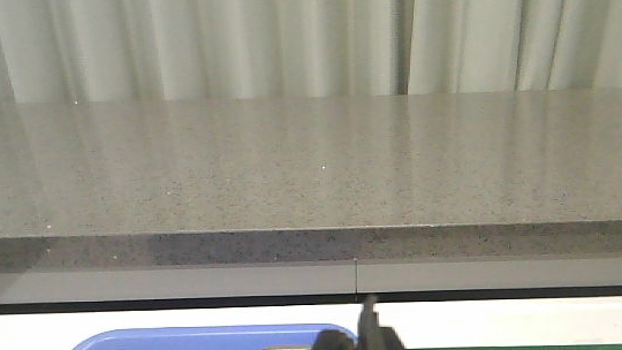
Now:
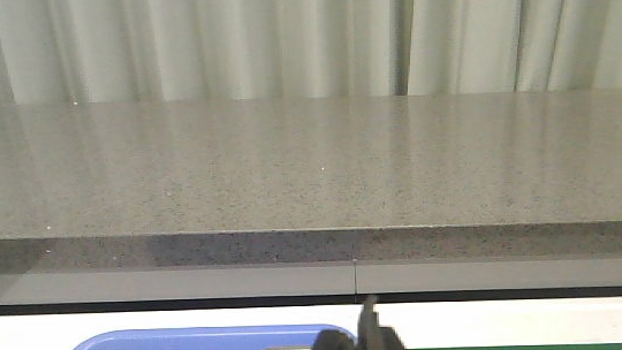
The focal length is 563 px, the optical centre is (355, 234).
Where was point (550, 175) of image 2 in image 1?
[551, 174]
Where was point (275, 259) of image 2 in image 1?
[276, 258]
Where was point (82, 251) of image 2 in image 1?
[82, 250]
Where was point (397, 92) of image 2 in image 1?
[398, 91]
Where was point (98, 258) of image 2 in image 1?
[98, 257]
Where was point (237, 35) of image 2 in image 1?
[238, 33]
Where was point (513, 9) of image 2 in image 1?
[514, 8]
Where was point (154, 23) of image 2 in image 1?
[155, 22]
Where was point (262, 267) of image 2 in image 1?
[262, 266]
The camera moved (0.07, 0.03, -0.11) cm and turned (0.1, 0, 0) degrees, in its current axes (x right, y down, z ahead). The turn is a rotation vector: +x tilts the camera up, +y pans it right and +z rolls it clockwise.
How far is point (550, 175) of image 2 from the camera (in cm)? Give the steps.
In image 1: (551, 174)
Lens distortion: small
With the camera's turn undone = (551, 174) rotated by (-0.1, 0, 0) degrees = (551, 175)
Disparity in x = 551 - 550 = 1 px, too small to triangulate
Estimated depth ≈ 70.6 cm
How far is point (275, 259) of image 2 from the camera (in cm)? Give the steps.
In image 1: (276, 258)
Lens distortion: small
With the camera's turn undone = (276, 258) rotated by (-0.1, 0, 0) degrees = (276, 259)
Disparity in x = 276 - 275 = 1 px, too small to triangulate
Estimated depth ≈ 60.9 cm
